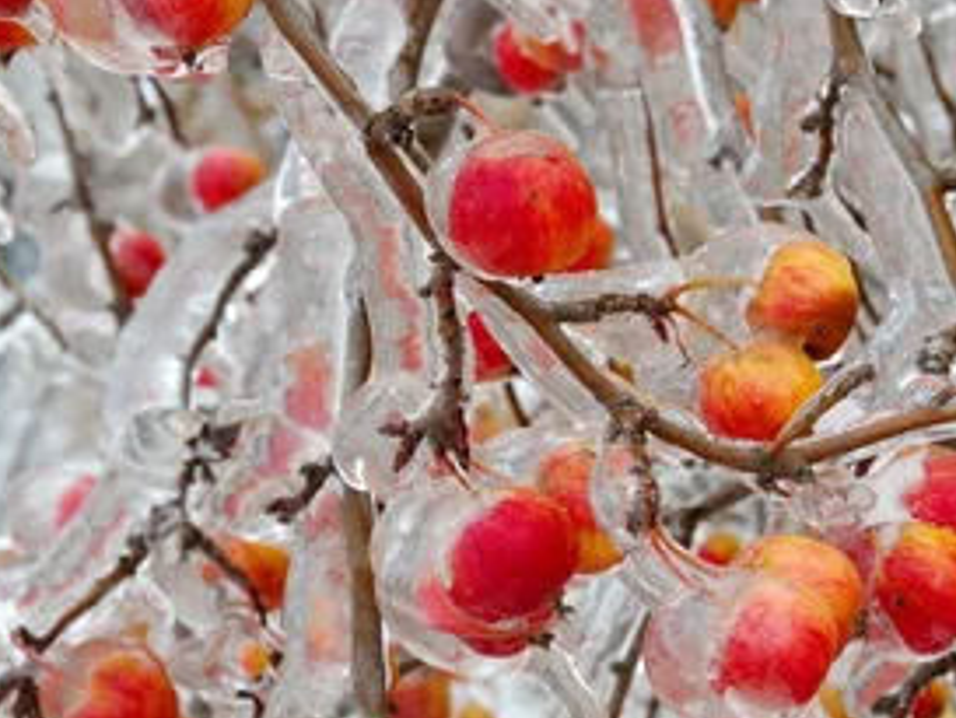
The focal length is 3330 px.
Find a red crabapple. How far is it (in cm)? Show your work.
Location: (520, 204)
Edges: (446, 201), (597, 211)
Size in the image = sqrt((597 - 446)^2 + (211 - 201)^2) = 151 px
True size ≈ 2.3 cm
Distance = focal length * true size / size in the image = 3330 * 2.3 / 151 = 50.7 cm
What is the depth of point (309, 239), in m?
0.598
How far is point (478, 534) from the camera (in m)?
0.488
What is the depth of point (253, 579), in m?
0.664
